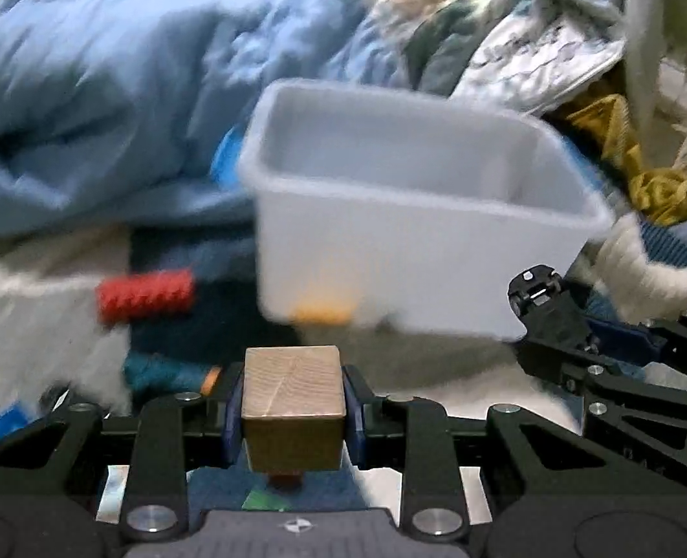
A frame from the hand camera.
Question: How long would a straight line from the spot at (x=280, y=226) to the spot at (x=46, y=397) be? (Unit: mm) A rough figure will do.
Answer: about 189 mm

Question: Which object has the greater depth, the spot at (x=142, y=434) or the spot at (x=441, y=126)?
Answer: the spot at (x=441, y=126)

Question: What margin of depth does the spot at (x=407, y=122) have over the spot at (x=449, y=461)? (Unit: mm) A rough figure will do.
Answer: about 351 mm

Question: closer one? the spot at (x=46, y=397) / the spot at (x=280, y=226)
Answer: the spot at (x=46, y=397)

